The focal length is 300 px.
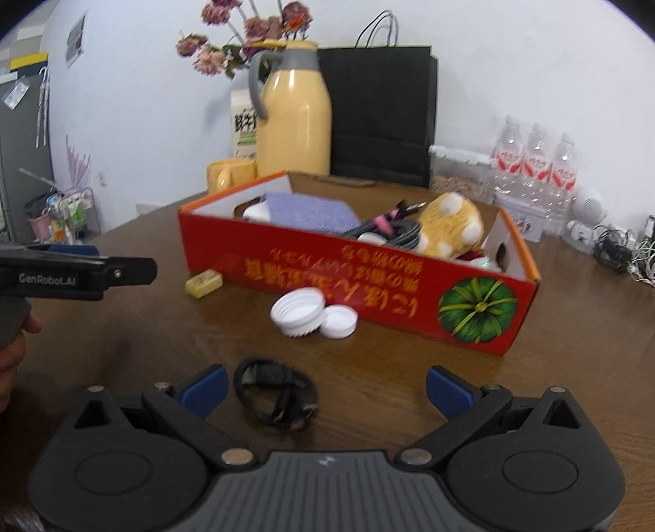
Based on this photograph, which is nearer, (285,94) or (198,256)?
(198,256)

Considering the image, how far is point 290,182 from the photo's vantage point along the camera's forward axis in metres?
0.45

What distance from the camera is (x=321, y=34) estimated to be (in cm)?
53.5

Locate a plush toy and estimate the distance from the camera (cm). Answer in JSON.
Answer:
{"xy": [450, 225], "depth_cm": 25.6}

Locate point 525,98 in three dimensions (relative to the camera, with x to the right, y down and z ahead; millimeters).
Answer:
(409, -408, 427)

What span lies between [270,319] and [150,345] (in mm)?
103

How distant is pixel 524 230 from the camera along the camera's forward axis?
45.7 centimetres

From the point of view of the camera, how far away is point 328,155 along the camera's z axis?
522 millimetres

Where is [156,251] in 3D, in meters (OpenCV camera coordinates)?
(-0.228, -0.059, 0.359)

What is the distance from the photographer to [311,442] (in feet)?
0.51

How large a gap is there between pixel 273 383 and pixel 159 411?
0.379 ft

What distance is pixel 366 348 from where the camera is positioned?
8.81 inches

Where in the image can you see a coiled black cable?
(276,395)

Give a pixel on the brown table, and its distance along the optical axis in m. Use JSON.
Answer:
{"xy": [573, 327], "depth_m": 0.247}

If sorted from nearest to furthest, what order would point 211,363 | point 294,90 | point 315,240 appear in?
point 211,363 → point 315,240 → point 294,90

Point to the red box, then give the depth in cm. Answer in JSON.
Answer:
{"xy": [327, 270], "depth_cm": 23.6}

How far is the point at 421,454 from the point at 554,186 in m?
0.63

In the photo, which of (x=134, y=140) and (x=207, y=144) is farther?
(x=134, y=140)

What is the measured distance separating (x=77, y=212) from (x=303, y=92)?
1564 mm

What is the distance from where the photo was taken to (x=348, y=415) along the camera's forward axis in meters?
0.17

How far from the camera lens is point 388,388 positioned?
191 millimetres
